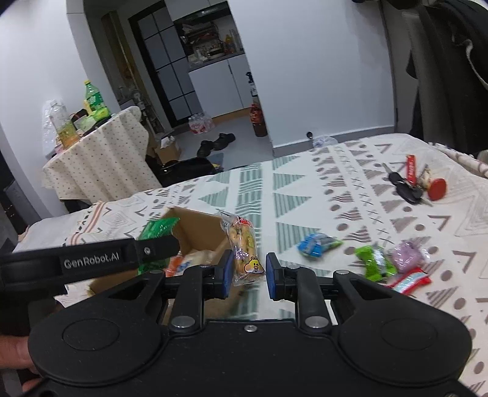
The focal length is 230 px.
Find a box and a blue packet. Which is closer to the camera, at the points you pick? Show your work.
Box: pixel (198, 226), depth ≈ 35.2 cm
Blue packet: pixel (317, 244), depth ≈ 29.9 cm
Compare the depths: 29.9 < 35.2
Answer: blue packet
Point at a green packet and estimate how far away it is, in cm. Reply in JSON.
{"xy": [375, 263], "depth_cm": 24.8}
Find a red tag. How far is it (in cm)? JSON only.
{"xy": [411, 169], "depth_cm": 36.1}
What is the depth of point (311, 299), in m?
0.069
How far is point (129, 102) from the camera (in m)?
2.548
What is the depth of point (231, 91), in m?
2.430
